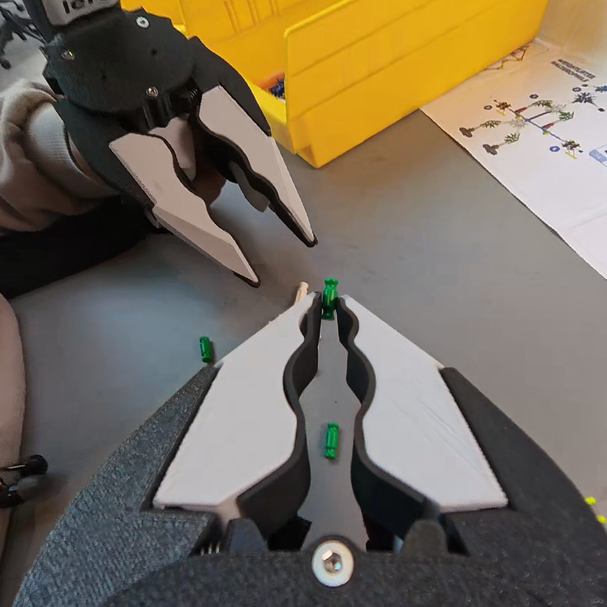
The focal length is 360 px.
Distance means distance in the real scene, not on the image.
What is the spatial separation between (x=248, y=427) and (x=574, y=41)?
44.3cm

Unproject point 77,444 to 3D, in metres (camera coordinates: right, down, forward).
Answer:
(-0.135, 0.088, 0.220)

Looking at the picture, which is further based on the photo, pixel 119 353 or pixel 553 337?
pixel 119 353

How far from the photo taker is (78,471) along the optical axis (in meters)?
0.209

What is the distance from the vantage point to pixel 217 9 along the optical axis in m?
0.388

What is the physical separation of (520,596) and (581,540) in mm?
18

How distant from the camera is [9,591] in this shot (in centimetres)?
17.7

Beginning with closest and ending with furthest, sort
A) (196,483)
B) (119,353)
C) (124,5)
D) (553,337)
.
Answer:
1. (196,483)
2. (553,337)
3. (119,353)
4. (124,5)

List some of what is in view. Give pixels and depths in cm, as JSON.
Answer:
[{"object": "small green rod", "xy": [329, 294], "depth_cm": 14.7}]

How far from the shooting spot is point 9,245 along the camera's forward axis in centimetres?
31.8

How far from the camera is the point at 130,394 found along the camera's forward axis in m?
0.232

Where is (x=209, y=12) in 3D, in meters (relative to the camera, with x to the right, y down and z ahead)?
(-0.089, -0.278, 0.386)

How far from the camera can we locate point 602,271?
0.642 ft

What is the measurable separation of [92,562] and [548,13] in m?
0.501

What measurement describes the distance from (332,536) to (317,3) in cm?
51.0

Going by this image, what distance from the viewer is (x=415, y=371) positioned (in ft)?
0.300

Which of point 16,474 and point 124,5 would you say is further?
point 124,5

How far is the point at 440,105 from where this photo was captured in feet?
1.100
